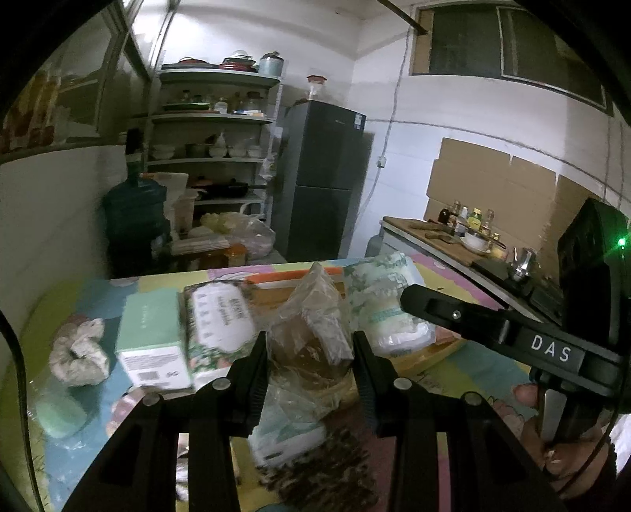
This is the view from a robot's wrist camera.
Of the surface at (x=404, y=99) and the surface at (x=228, y=234), the more remote from the camera is the surface at (x=404, y=99).
Of the surface at (x=343, y=206) and the surface at (x=452, y=151), the more remote from the camera is the surface at (x=343, y=206).
Of the surface at (x=298, y=408) and the surface at (x=467, y=123), the more remote from the camera is the surface at (x=467, y=123).
Along the camera's viewing axis, the surface at (x=351, y=105) is 2.09 m out.
Going straight from the surface at (x=404, y=99) to the surface at (x=343, y=206) covers 1.17 m.
Straight-line distance, the surface at (x=467, y=123) to the surface at (x=228, y=234): 1.70 m.
Measured in 3D, the distance from the surface at (x=351, y=105) to the surface at (x=298, y=408) is 2.76 m.
